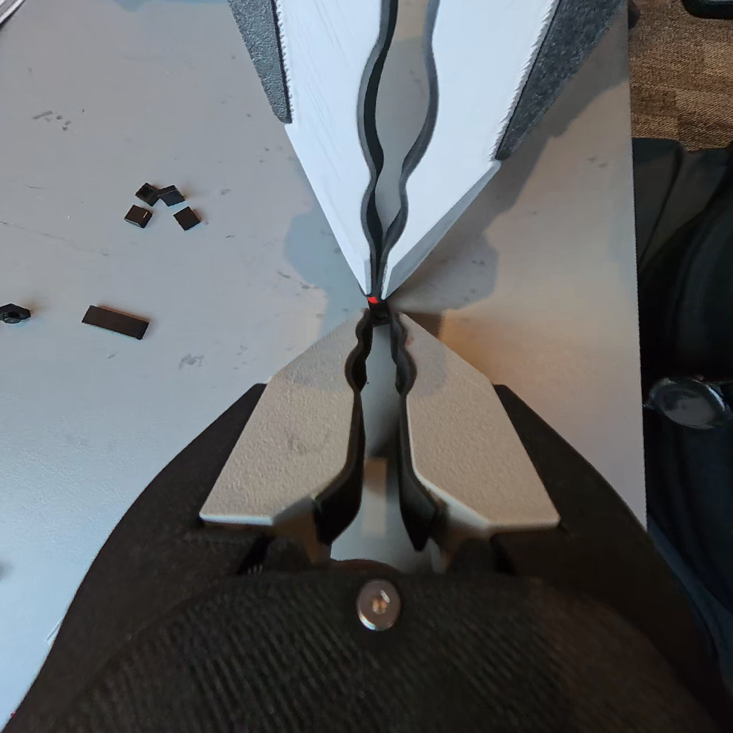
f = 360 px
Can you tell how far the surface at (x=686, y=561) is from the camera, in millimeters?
Around 211 mm
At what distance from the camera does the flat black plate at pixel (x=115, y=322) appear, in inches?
Around 6.0 in
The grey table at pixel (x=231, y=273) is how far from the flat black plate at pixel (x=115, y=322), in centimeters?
Around 4.9 cm
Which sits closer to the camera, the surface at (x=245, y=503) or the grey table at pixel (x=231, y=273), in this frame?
The surface at (x=245, y=503)
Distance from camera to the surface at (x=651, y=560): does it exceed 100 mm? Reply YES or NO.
NO
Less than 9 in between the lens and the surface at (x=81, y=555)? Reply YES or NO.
YES
